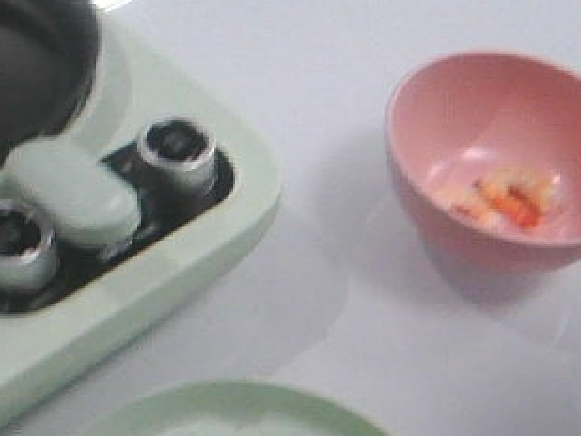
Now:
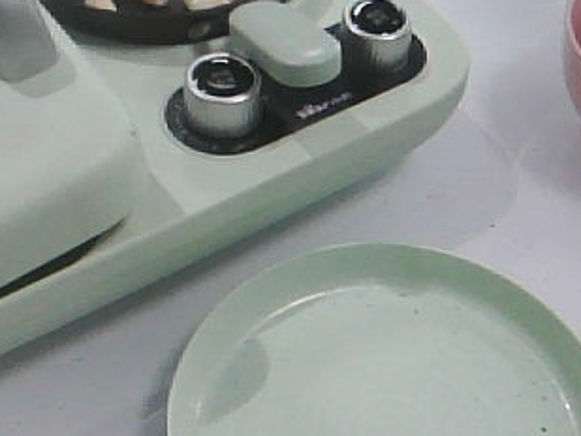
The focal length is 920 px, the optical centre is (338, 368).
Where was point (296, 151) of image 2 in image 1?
[101, 301]
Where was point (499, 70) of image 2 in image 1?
[318, 151]
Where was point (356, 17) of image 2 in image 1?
[153, 143]
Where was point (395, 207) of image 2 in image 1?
[221, 323]
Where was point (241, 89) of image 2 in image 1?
[29, 243]
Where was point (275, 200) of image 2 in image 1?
[84, 353]
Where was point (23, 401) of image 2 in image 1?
out of view
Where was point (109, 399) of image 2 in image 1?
out of view
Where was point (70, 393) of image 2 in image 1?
out of view
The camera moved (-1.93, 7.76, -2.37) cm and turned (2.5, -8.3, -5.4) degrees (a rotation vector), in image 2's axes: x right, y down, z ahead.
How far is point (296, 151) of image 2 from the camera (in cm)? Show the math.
Match in image 1: (101, 301)
Lens distortion: small
Without the rotation = (101, 301) rotated by (-2.5, 8.3, 5.4) degrees = (244, 327)
Shift in y = 327 - 151 = 176 px
Pixels from centre = 327 - 368 = -41 px
Depth = (focal length · move down - pixels from centre · move ahead) / shift = (920 · 7.76 - (-41) · (-2.37)) / 176 = (7139.2 - 97.17) / 176 = 7042.03 / 176 = 40.0 cm
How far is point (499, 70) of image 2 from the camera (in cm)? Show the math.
Match in image 1: (318, 151)
Lens distortion: small
Without the rotation = (318, 151) rotated by (-2.5, 8.3, 5.4) degrees = (470, 197)
Shift in y = 197 - 70 = 127 px
Pixels from centre = 197 - 368 = -171 px
Depth = (focal length · move down - pixels from centre · move ahead) / shift = (920 · 7.76 - (-171) · (-2.37)) / 127 = (7139.2 - 405.27) / 127 = 6733.93 / 127 = 53.0 cm
